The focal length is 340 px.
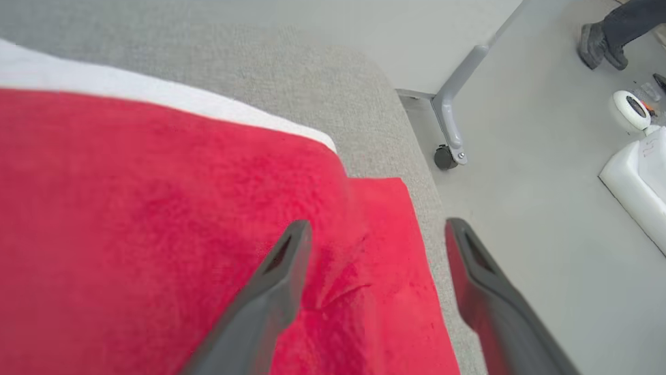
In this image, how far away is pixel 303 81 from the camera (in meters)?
0.27

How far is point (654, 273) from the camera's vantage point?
95.4 centimetres

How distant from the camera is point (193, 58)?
23.5 cm

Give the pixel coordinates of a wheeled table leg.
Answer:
[446,116]

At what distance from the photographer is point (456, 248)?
93 millimetres

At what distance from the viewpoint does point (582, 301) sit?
805 mm

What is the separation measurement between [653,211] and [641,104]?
75.3 centimetres

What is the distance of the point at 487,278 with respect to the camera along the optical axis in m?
0.08

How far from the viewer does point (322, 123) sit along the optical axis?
252 mm

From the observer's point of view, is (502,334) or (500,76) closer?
(502,334)

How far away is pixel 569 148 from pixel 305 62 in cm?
122.6

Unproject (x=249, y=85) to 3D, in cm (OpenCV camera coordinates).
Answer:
(-5.8, -7.1, 24.3)

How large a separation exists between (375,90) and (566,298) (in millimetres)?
811

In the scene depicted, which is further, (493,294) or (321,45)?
(321,45)

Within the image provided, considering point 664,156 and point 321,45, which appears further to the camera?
point 664,156

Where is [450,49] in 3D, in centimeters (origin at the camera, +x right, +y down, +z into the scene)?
(25.5, -29.9, 72.2)

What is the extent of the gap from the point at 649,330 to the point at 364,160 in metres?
1.12

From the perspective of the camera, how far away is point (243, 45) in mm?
263
